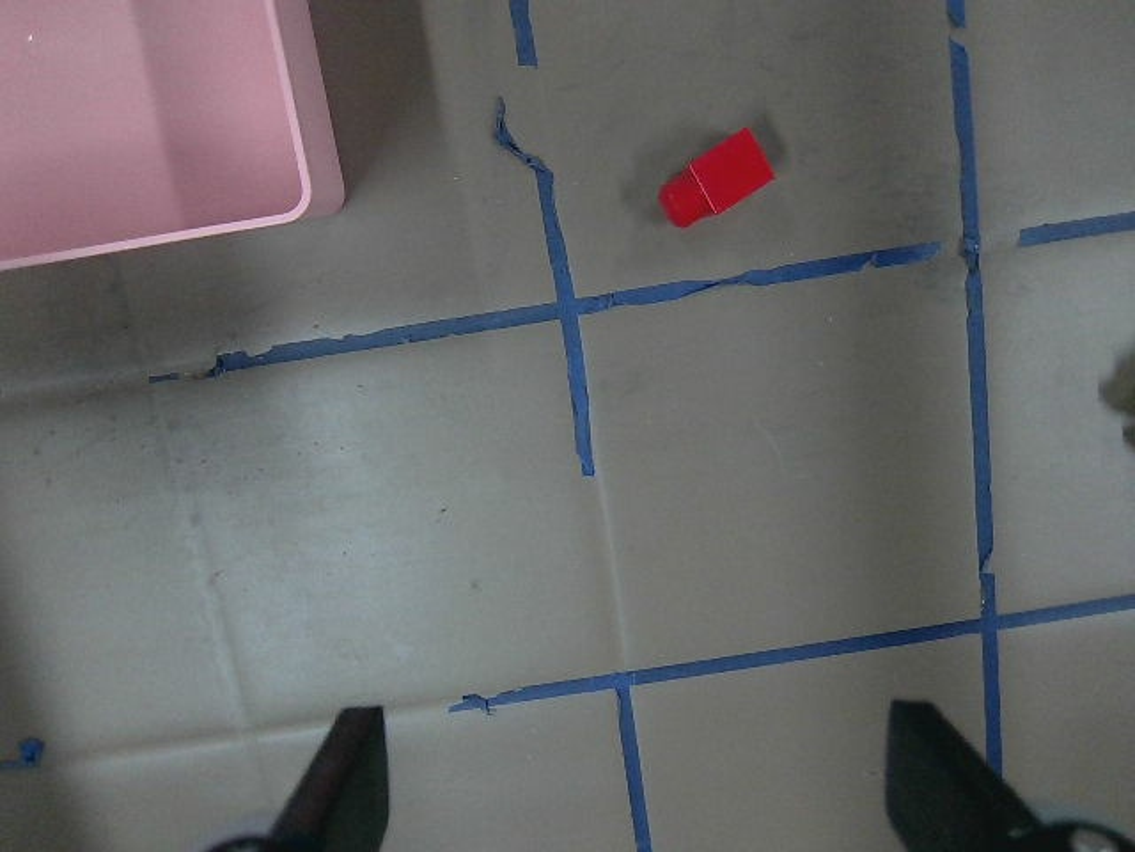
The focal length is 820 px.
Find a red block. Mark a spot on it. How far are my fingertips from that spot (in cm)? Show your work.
Where the fingertips would meet: pixel (631, 723), depth ≈ 16.0 cm
Red block: pixel (719, 174), depth ≈ 43.7 cm
Forward = object depth − fingertip depth = 43.7 − 16.0 = 27.7 cm
Right of the fingertips ≈ 6.7 cm
Down from the fingertips ≈ -19.1 cm
Distance = √(forward² + right² + down²) = √(27.7² + 6.7² + (-19.1)²) = 34.3 cm
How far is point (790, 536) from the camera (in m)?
0.51
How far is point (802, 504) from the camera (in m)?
0.51
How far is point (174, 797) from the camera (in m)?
0.54
